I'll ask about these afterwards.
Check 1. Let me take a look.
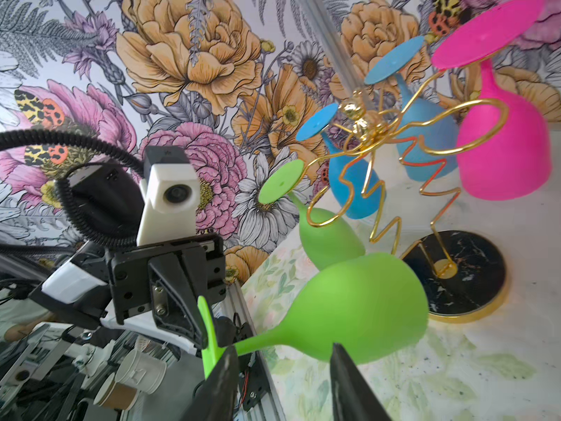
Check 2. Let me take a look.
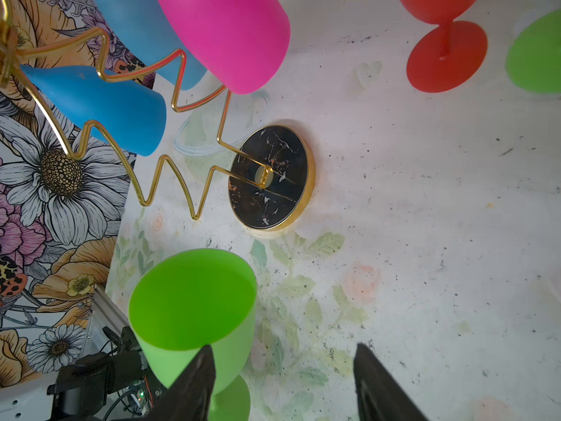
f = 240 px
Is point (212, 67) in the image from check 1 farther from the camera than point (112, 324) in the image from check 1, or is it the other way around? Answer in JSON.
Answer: {"result": "point (212, 67) in the image from check 1"}
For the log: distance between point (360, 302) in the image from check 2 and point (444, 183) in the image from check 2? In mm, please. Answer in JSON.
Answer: {"result_mm": 156}
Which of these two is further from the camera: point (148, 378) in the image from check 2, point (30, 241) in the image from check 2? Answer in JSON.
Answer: {"result": "point (30, 241) in the image from check 2"}
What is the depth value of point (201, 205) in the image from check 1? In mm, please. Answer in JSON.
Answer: {"result_mm": 746}
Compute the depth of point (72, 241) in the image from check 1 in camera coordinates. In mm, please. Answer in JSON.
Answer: {"result_mm": 648}
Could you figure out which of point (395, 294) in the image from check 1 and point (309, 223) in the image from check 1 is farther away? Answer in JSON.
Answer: {"result": "point (309, 223) in the image from check 1"}
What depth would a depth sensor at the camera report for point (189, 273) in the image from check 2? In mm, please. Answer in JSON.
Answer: {"result_mm": 181}
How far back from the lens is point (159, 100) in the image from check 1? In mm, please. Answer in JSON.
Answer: {"result_mm": 641}
